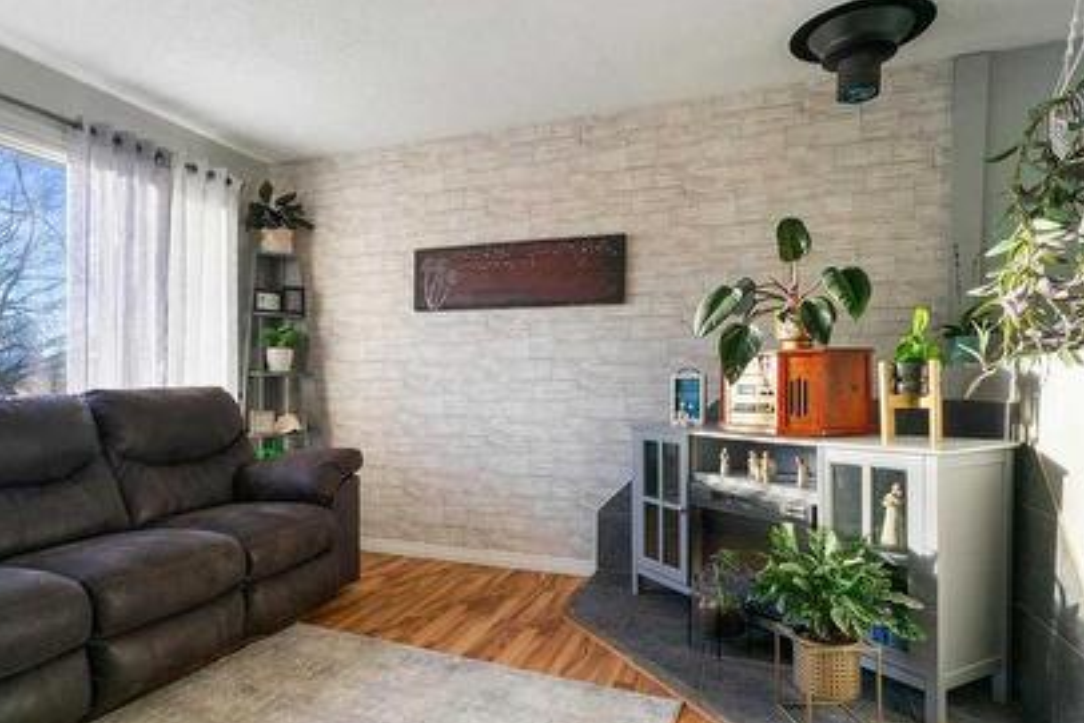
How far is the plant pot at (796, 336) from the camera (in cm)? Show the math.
Endpoints: (774, 334), (810, 334)
Actual size ≈ 12.8 cm
Apparent size = 810 − 774 = 36 px
Focal length ≈ 610 px
Distance = focal length × actual size ÷ apparent size = 610 × 12.8 ÷ 36 = 216.9 cm
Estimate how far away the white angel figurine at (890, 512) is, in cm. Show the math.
Endpoints: (893, 483), (891, 550)
Actual size ≈ 19.1 cm
Apparent size = √((893 − 891)² + (550 − 483)²) = 67 px
Distance = focal length × actual size ÷ apparent size = 610 × 19.1 ÷ 67 = 173.9 cm
